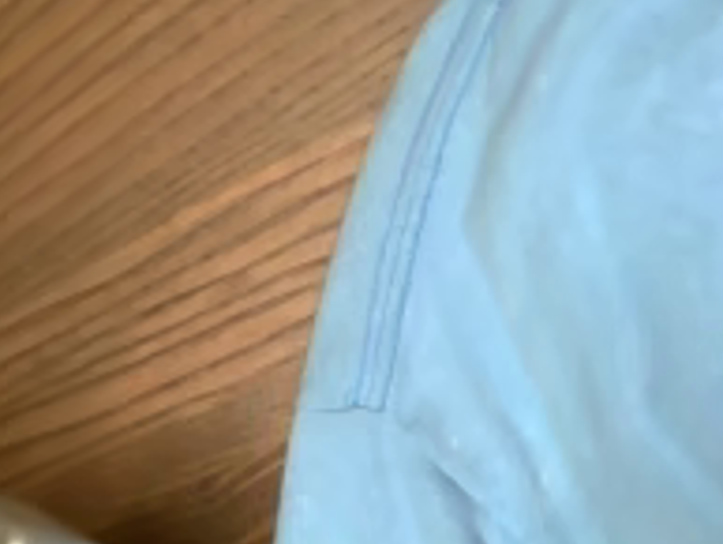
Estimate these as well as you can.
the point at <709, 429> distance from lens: 31.2 centimetres
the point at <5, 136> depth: 37.3 centimetres
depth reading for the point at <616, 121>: 32.4 centimetres
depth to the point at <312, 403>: 34.4 centimetres
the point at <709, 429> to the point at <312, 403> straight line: 10.1 centimetres
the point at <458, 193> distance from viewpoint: 33.5 centimetres
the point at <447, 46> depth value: 34.3 centimetres
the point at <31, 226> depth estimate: 36.9 centimetres
